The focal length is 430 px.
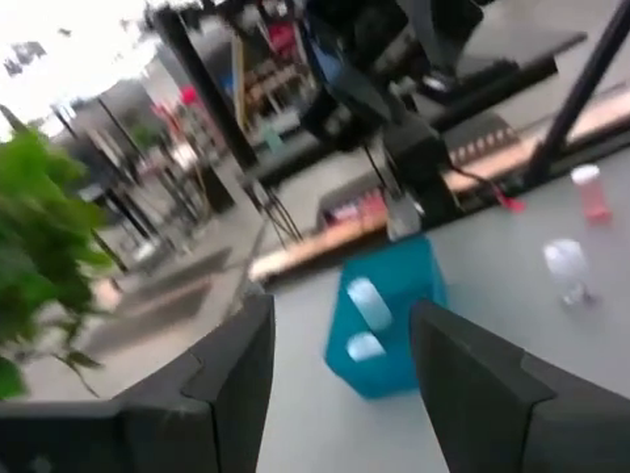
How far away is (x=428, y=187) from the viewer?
2.108 ft

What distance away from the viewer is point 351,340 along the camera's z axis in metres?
0.487

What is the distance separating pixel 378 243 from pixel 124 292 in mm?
4069

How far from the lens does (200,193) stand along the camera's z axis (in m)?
4.588

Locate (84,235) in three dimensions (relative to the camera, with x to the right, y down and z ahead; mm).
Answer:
(-141, 0, 254)

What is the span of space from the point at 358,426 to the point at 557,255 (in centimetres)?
25.6

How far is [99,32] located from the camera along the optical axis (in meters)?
3.668

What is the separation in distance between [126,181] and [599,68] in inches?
172.24

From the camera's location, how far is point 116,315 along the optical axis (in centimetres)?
376.8

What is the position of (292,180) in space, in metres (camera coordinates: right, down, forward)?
(-0.056, -0.132, 1.010)

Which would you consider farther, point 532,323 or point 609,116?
point 609,116

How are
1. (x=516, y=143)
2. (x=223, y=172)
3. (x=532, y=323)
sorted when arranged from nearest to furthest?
(x=532, y=323)
(x=516, y=143)
(x=223, y=172)

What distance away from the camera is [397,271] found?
55.9 centimetres

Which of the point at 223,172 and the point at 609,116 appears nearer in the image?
the point at 609,116

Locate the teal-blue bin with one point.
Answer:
(386, 334)

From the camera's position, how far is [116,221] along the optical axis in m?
4.335

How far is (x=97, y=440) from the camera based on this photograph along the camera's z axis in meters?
0.035

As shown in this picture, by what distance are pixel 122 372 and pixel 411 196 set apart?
275.9 cm
